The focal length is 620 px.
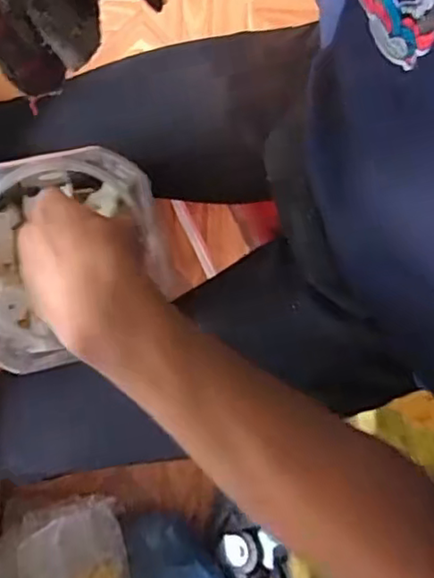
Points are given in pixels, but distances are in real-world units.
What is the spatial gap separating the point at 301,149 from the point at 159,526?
2.553 feet

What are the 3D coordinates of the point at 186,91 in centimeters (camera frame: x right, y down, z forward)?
(-2.6, -17.4, 51.9)

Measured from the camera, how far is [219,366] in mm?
361

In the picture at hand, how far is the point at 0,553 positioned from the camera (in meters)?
0.995

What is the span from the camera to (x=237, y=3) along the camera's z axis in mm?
1086

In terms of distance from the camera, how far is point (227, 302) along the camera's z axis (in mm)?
553

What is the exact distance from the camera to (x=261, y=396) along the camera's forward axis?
1.194 ft

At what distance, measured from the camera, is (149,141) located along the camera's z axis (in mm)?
541

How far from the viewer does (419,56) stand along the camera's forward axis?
33.6 centimetres

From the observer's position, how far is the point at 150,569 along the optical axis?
1075 mm

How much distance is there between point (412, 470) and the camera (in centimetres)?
38.1

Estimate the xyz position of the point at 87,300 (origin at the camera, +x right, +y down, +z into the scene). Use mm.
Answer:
(-70, 4, 335)

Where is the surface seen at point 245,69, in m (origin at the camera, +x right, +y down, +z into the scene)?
(0.025, -0.191, 0.514)
